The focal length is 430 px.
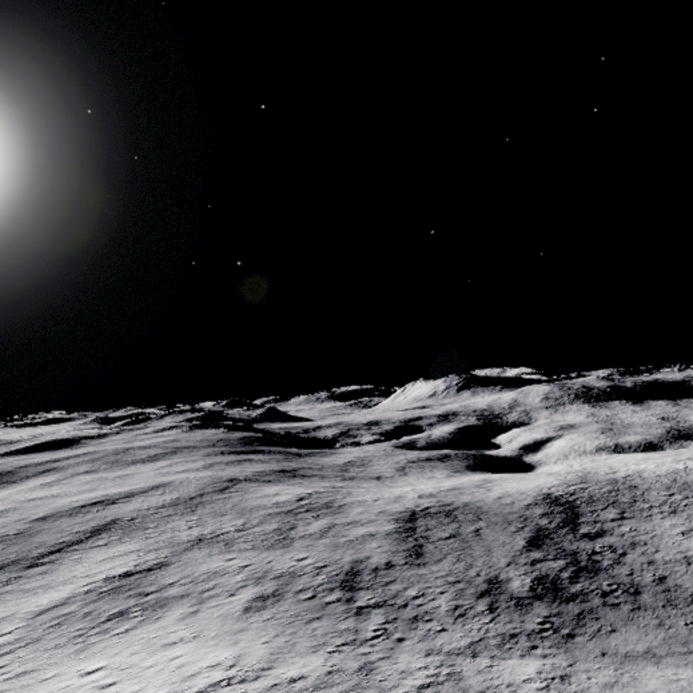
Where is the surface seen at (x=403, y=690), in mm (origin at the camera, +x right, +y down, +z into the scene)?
(2906, 17741, 23020)

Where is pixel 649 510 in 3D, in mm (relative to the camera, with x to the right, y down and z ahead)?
(34349, 18713, 50384)

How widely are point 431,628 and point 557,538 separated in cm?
2113

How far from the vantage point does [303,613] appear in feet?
107

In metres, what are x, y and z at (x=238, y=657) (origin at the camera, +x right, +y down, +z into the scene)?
(-6.59, 18.84, 26.74)

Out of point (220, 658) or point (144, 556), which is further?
point (144, 556)

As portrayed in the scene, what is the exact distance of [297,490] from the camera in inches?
2970

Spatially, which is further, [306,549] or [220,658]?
[306,549]

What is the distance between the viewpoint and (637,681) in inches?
958

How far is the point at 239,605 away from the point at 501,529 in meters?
28.5

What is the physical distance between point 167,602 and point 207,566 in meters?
7.14

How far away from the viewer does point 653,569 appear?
37.5 meters

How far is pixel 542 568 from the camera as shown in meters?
38.7

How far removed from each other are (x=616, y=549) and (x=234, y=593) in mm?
35021

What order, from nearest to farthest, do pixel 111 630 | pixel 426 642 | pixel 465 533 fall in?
pixel 426 642, pixel 111 630, pixel 465 533

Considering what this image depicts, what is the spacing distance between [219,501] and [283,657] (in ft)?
150

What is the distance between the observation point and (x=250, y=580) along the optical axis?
1556 inches

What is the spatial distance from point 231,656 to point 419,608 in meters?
13.8

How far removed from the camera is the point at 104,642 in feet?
103

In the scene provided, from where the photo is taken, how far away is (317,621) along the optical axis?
1235 inches

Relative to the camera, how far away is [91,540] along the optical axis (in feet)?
187

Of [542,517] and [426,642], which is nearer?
[426,642]

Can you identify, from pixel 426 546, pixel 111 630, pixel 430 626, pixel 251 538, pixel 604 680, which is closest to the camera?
pixel 604 680
